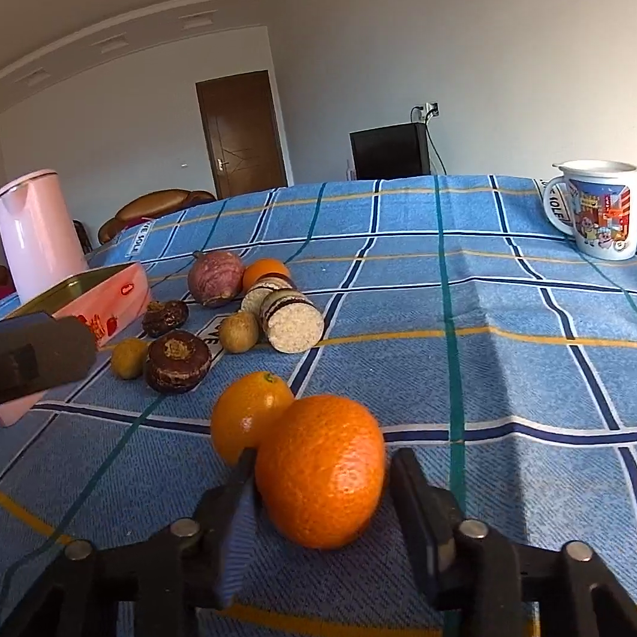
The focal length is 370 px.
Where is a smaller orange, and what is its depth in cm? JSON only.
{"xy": [249, 414], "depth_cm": 12.3}
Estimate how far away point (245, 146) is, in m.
3.833
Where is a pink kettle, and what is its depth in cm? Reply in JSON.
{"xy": [36, 230], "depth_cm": 39.4}
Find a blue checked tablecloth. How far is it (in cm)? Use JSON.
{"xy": [561, 404], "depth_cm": 14.0}
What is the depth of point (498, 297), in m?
0.229
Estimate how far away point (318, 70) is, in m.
2.362
